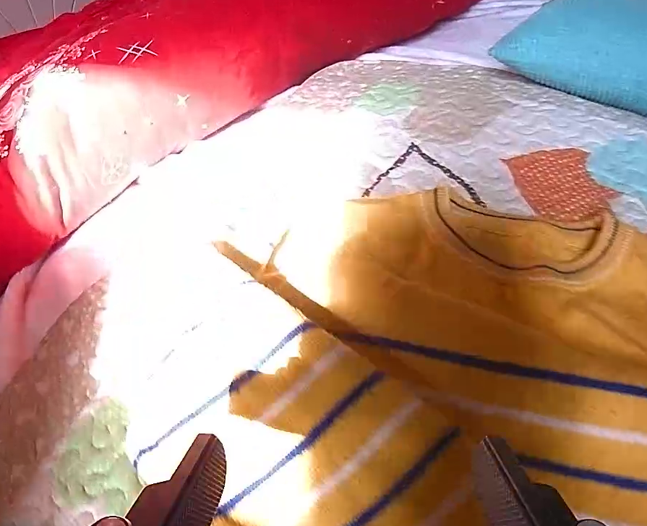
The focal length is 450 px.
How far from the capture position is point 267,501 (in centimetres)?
17.8

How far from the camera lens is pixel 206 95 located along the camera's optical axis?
450 millimetres

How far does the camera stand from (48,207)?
1.228 feet

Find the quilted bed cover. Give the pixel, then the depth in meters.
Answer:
(429, 129), 0.399 meters

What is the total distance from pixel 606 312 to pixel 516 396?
0.270 ft

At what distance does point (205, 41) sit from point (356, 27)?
0.23 metres

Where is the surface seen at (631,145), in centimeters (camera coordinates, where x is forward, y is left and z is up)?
(32.9, -27.9, 11.9)

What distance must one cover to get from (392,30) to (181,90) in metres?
0.36

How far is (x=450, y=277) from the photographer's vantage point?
258mm

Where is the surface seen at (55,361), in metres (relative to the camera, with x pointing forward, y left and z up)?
(0.282, 0.202, -0.066)

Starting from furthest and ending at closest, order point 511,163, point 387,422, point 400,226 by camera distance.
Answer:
point 511,163, point 400,226, point 387,422

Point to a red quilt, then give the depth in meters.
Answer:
[103,129], 0.386 meters

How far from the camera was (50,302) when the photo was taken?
0.34 meters

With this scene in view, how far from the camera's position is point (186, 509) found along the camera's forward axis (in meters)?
0.08

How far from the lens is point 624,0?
1.154ft

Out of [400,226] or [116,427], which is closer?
[116,427]

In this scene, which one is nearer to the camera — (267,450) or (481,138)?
(267,450)

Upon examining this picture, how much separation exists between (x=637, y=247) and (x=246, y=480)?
26.6 centimetres

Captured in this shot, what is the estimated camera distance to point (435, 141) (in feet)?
1.26
